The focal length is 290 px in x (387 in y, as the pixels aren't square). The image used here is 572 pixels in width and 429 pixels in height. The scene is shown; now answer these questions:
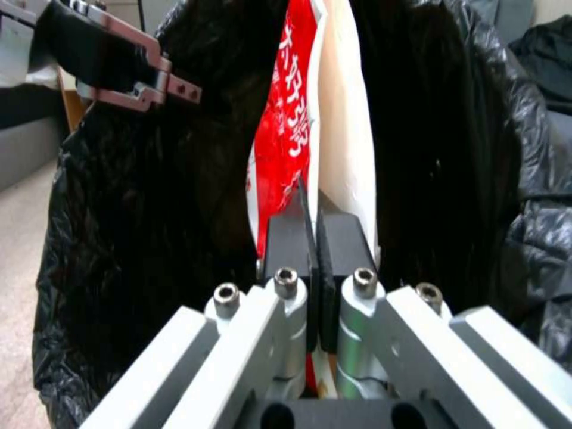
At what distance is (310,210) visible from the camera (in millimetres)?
123

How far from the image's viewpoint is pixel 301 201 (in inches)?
5.02
